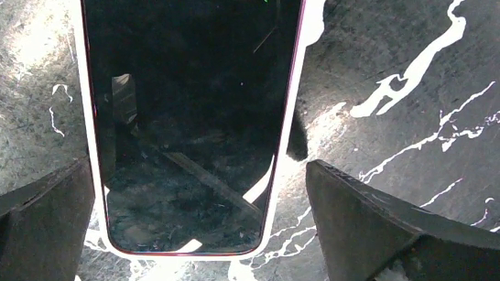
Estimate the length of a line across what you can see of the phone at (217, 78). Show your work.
Actual size ~ 7.8 cm
Edges: (80, 78), (298, 78)
Apparent size = 298 - 80 = 218 px
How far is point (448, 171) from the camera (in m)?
0.16
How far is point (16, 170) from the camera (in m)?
0.15
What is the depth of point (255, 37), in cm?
12.2
